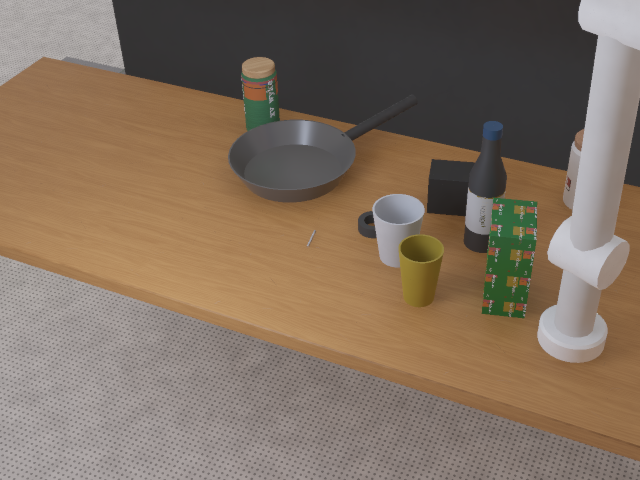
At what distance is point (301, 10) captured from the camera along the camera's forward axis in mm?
2103

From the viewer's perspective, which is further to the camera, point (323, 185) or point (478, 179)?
point (323, 185)

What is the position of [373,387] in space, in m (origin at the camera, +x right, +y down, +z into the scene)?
(0.150, 0.413, 2.530)

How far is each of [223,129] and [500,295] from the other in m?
0.741

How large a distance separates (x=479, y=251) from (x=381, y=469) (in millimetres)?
980

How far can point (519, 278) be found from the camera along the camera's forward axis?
1.348 metres

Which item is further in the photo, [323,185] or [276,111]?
[276,111]

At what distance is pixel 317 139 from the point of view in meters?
1.783

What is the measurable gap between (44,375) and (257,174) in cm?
122.8

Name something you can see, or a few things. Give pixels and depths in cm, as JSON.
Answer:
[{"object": "pan", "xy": [300, 155], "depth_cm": 176.3}, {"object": "bottle", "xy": [484, 188], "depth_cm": 144.1}]

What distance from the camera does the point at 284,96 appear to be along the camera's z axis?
2274 mm

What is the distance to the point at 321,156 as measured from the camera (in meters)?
1.758

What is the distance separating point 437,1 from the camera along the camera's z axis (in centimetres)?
194.0

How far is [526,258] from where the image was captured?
4.338 ft

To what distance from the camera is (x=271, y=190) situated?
1.614 m

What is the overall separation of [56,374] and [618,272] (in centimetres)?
182.5

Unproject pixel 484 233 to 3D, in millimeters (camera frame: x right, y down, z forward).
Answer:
(272, -11, 1496)

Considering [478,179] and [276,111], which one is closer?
[478,179]
